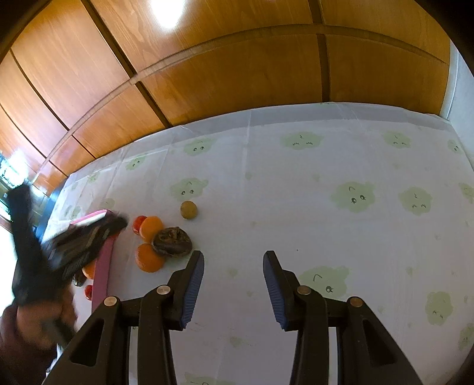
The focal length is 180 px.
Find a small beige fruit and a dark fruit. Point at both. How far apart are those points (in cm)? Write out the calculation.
Small beige fruit: at (188, 207), depth ~ 23.5 cm
Dark fruit: at (171, 241), depth ~ 20.0 cm
Gap across the image ~ 4.0 cm
Depth gap = 23.5 - 20.0 = 3.5 cm
Straight-line distance = sqrt(gap across the image**2 + depth gap**2) = sqrt(4.0**2 + 3.5**2) = 5.3 cm
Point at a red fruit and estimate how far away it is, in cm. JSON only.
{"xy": [139, 219], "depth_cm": 24.8}
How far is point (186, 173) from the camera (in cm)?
29.4
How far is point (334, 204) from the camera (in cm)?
19.4
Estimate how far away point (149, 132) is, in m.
0.433
